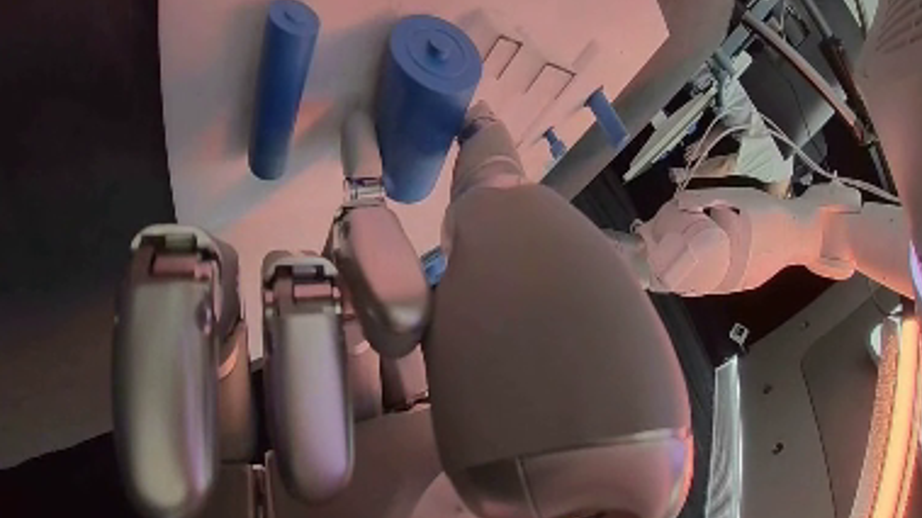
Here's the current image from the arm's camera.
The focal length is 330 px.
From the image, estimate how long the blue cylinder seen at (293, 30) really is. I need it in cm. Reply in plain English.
Looks like 4.8 centimetres.
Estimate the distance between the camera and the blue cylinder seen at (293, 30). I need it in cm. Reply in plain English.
7.1 centimetres, roughly.
